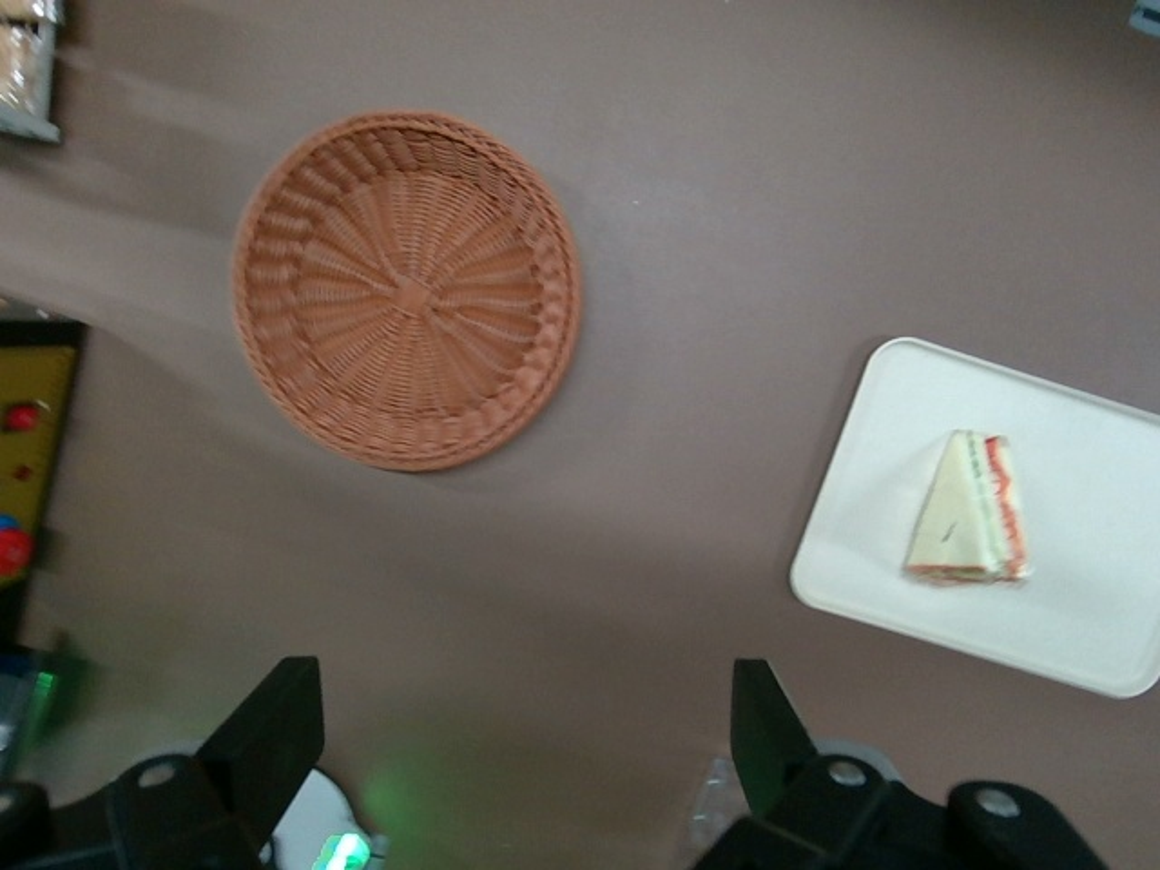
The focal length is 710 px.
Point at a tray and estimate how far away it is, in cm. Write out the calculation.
Position in the image: (1081, 624)
Opposite edges: (965, 651), (1051, 383)
Apparent size = √((1051 − 965)² + (651 − 383)²) = 281 px
Actual size ≈ 26.5 cm
Distance from the camera = focal length × actual size / apparent size = 710 × 26.5 / 281 = 67.0 cm
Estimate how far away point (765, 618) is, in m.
0.68
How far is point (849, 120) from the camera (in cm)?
60.7
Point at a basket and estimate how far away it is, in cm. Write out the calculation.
Position in the image: (408, 270)
Opposite edges: (407, 113), (407, 470)
Apparent size = 470 − 113 = 357 px
Actual size ≈ 29.1 cm
Distance from the camera = focal length × actual size / apparent size = 710 × 29.1 / 357 = 57.9 cm
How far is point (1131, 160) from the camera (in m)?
0.61
